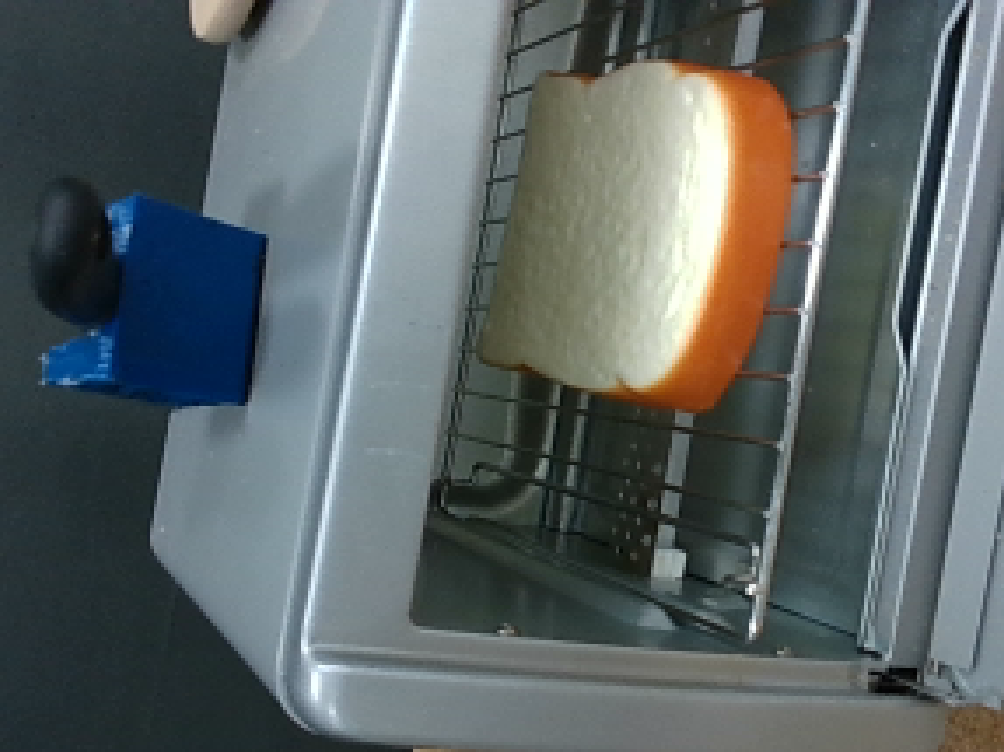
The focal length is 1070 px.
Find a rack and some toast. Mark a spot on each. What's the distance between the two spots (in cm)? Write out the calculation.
Rack: pixel (718, 456), depth: about 39.2 cm
Toast: pixel (631, 229), depth: about 31.4 cm
Offset across the image: about 7.8 cm
Depth offset = 39.2 - 31.4 = 7.8 cm
Total distance = sqrt(offset across the image^2 + depth offset^2) = sqrt(7.8^2 + 7.8^2) = 11.0 cm
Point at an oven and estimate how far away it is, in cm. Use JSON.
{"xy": [334, 491], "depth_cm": 24.5}
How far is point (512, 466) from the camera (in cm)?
47.5
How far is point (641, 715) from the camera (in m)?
0.263
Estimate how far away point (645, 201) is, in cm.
31.0
